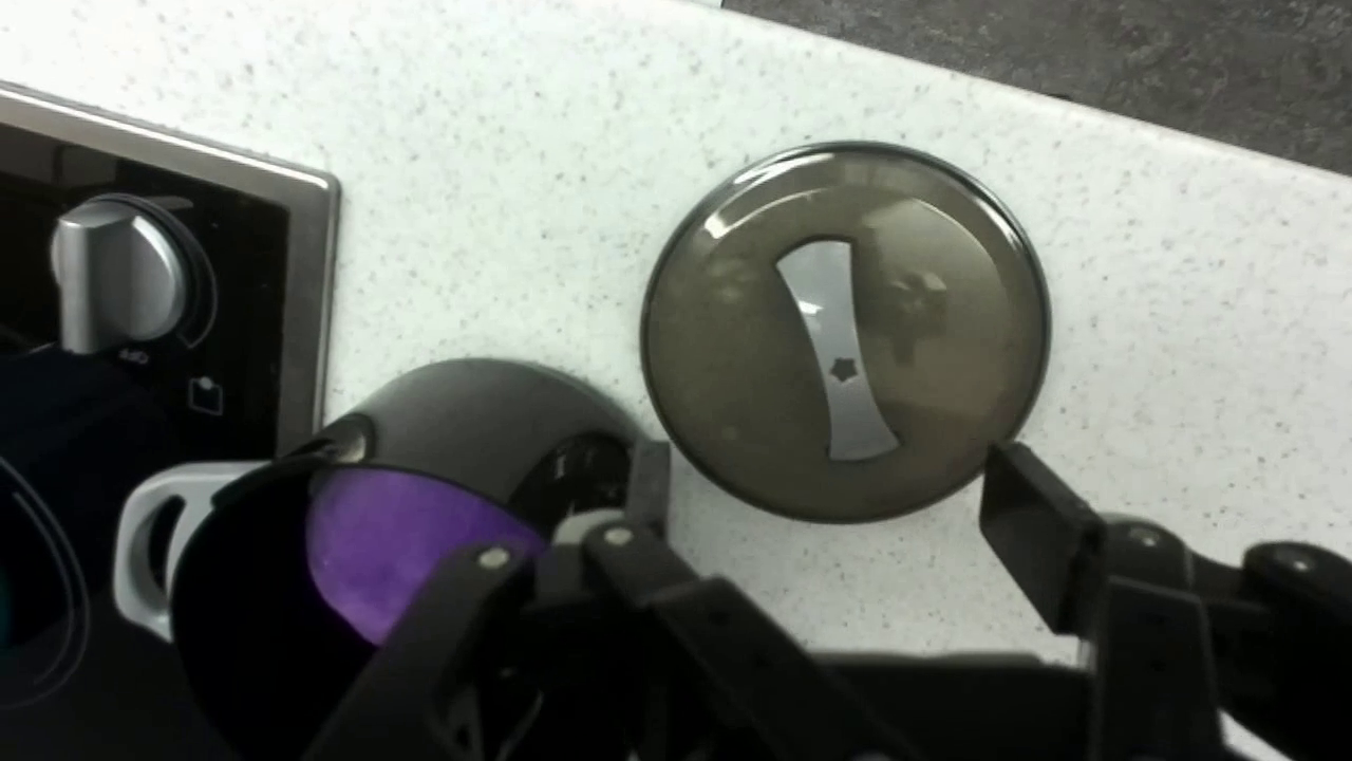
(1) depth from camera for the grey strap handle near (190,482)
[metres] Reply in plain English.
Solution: Estimated at 0.178 m.
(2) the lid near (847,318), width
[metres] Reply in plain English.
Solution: Around 0.111 m across.
